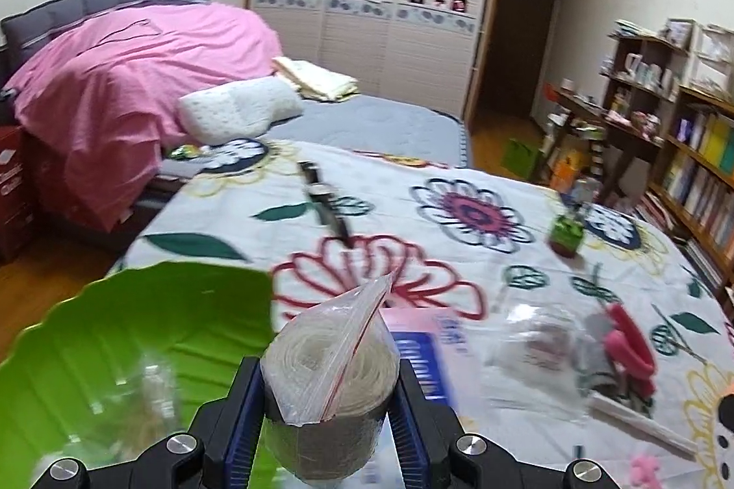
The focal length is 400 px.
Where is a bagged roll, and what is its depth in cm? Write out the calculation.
Pixel: (331, 364)
Edges: (267, 385), (396, 378)
Size in pixels = sqrt((396 - 267)^2 + (385 - 378)^2) = 129 px
Actual size: about 3.4 cm
Depth = focal length * actual size / size in pixels = 400 * 3.4 / 129 = 10.5 cm
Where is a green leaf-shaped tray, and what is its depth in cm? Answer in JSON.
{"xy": [201, 317], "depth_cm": 27.1}
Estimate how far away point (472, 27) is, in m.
2.94
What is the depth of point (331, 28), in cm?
333.5
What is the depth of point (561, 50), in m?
3.59
